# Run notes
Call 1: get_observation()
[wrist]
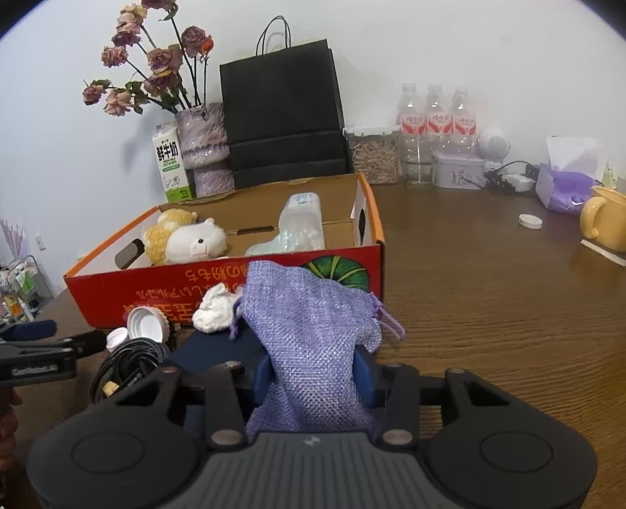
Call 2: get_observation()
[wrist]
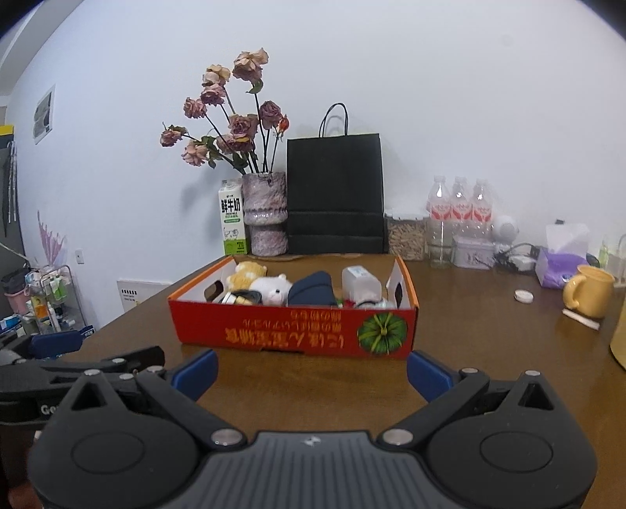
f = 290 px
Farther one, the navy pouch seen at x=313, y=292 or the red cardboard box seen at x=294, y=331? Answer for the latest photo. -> the navy pouch
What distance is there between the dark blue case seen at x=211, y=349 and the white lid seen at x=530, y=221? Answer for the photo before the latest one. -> about 0.451 meters
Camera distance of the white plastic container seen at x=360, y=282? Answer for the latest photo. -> about 0.427 meters
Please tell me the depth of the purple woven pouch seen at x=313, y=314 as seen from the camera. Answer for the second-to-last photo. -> about 0.138 meters
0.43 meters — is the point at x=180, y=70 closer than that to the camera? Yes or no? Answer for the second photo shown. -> no
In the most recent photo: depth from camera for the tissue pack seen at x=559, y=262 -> about 0.493 meters
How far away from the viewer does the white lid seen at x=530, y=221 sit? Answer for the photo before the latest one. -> about 0.345 meters
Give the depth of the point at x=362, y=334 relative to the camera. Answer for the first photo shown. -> about 0.132 meters
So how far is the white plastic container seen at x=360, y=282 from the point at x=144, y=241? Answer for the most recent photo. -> about 1.070 meters
